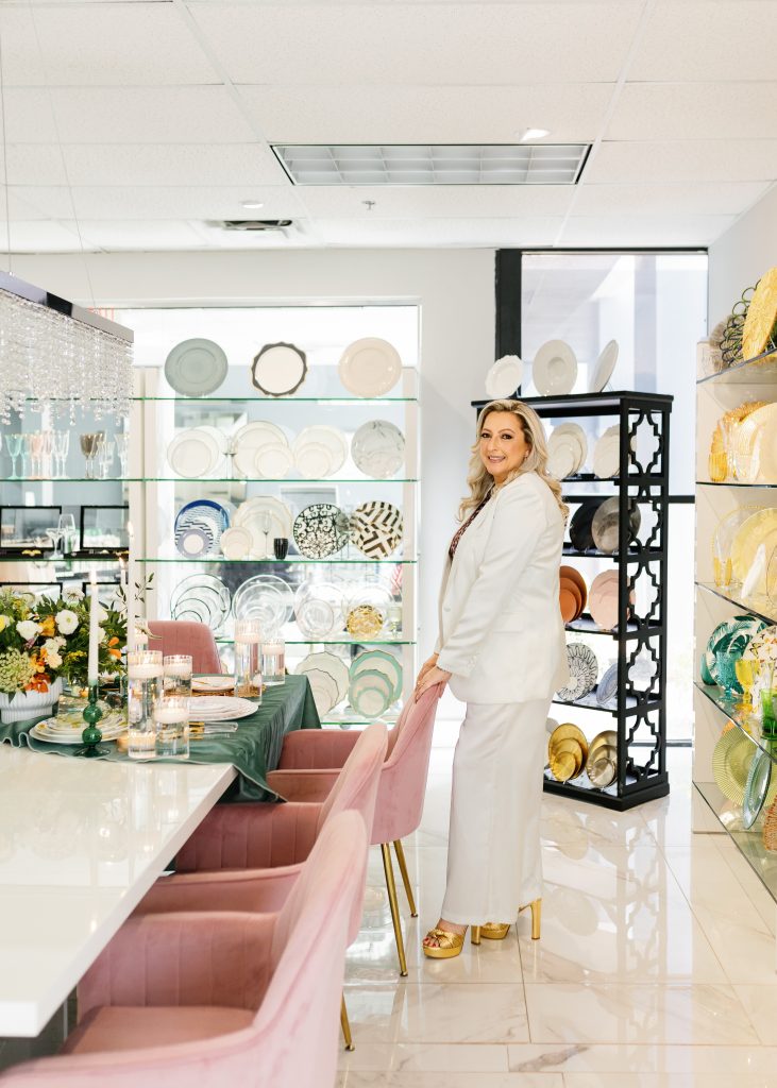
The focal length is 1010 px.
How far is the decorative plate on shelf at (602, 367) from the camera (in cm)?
459.8
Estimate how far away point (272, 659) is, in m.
3.486
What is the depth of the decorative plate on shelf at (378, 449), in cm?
510.2
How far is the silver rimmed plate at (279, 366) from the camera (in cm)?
505.9
